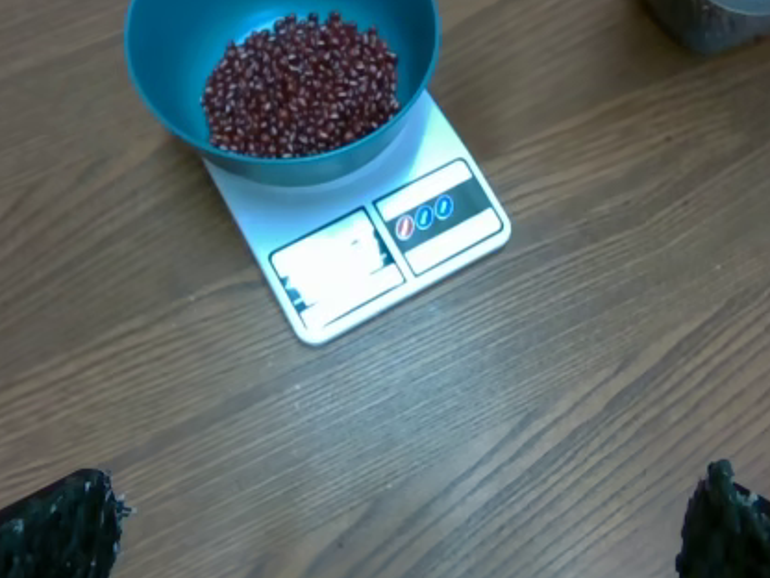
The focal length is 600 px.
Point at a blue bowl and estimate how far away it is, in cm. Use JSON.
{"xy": [210, 0], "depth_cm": 36.5}
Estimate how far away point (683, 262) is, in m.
0.401
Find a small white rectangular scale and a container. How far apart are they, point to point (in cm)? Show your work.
Small white rectangular scale: pixel (358, 238), depth ≈ 37.4 cm
Container: pixel (715, 13), depth ≈ 40.3 cm
Gap across the image ≈ 28.4 cm
Depth gap = 40.3 - 37.4 = 2.9 cm
Total distance = sqrt(gap across the image^2 + depth gap^2) = sqrt(28.4^2 + 2.9^2) = 28.5 cm
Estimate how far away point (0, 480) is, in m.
0.341
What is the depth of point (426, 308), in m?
0.383
